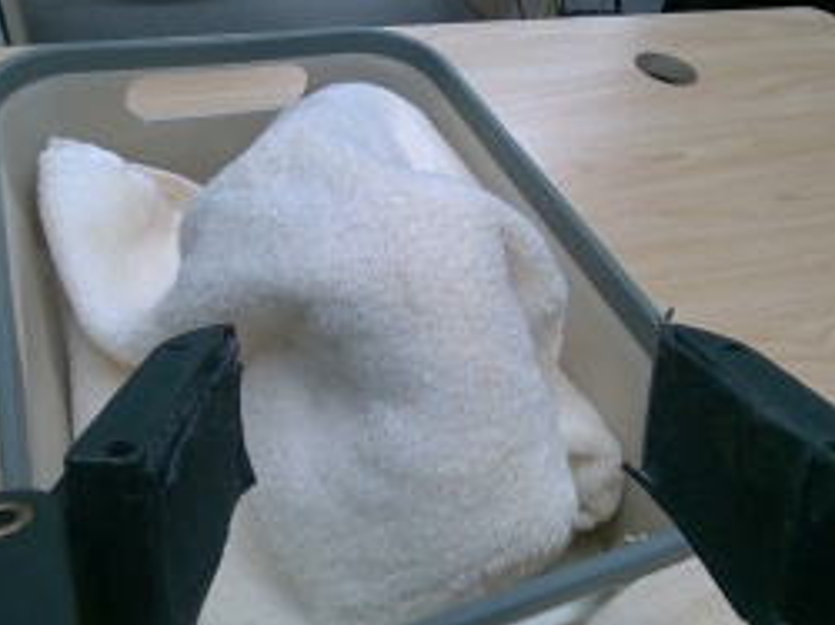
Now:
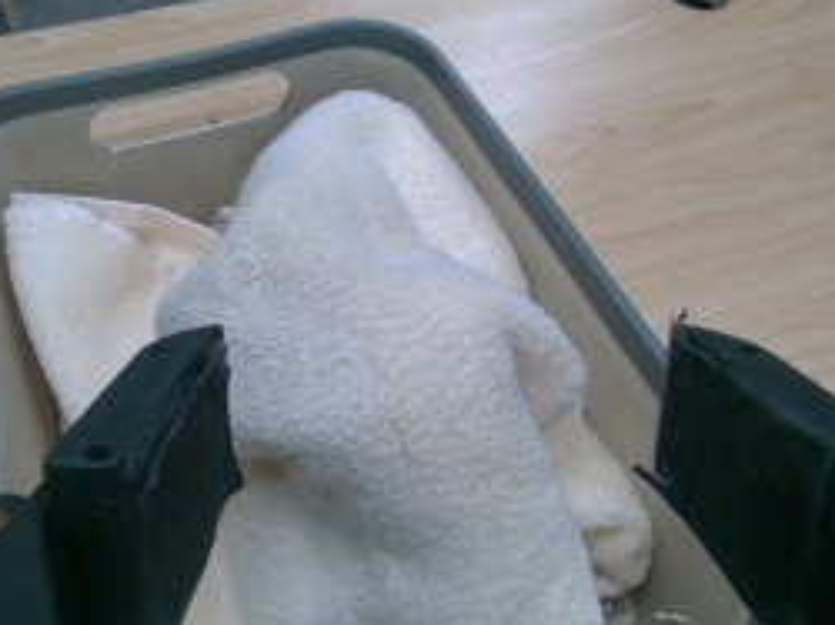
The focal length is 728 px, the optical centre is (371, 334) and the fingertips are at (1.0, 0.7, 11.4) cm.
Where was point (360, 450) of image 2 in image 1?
[369, 297]
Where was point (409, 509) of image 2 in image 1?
[408, 352]
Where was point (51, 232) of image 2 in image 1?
[84, 168]
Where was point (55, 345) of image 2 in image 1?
[78, 261]
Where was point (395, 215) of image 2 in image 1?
[402, 160]
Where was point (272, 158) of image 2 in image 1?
[295, 106]
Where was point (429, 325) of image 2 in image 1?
[435, 206]
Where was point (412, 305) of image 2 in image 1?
[421, 190]
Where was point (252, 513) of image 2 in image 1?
[257, 389]
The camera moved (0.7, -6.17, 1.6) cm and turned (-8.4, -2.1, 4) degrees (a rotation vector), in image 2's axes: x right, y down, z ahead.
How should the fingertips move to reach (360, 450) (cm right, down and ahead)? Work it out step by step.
Match in image 1: (369, 297)
Lens distortion: small
Corrected for the turn = (369, 297) rotated by (8.4, 2.1, -4) degrees = (390, 188)
Shift in y = 188 - 450 = -262 px
Pixels from centre = 188 - 334 = -146 px
Depth = (focal length × move down - pixels from centre × move ahead) / shift = (728 × (-6.17) - (-146) × 1.6) / (-262) = (-4491.76 - (-233.6)) / (-262) = -4258.16 / (-262) = 16.3 cm
Right of the camera = (x - centre x) × depth / focal length = (360 - 371) × 16.3 / 728 = -0.2 cm
Down from the camera = (y - centre y) × depth / focal length = (450 - 334) × 16.3 / 728 = 2.6 cm
From the fingertips = (right, down, depth) - fingertips = (-0.2, 2.6, 16.3) - (1.0, 0.7, 11.4) = (-1.2, 1.9, 4.9) cm
Would the fingertips close on that exact spot? no
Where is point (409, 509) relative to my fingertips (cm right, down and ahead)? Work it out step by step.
Match in image 1: (408, 352)
Lens distortion: small
Corrected for the turn = (408, 352) rotated by (8.4, 2.1, -4) degrees = (433, 241)
Shift in y = 241 - 509 = -268 px
Pixels from centre = 241 - 334 = -93 px
Depth = (focal length × move down - pixels from centre × move ahead) / shift = (728 × (-6.17) - (-93) × 1.6) / (-268) = (-4491.76 - (-148.8)) / (-268) = -4342.96 / (-268) = 16.2 cm
Right of the camera = (x - centre x) × depth / focal length = (409 - 371) × 16.2 / 728 = 0.8 cm
Down from the camera = (y - centre y) × depth / focal length = (509 - 334) × 16.2 / 728 = 3.9 cm
From the fingertips = (right, down, depth) - fingertips = (0.8, 3.9, 16.2) - (1.0, 0.7, 11.4) = (-0.2, 3.2, 4.8) cm
Would the fingertips close on that exact spot? no
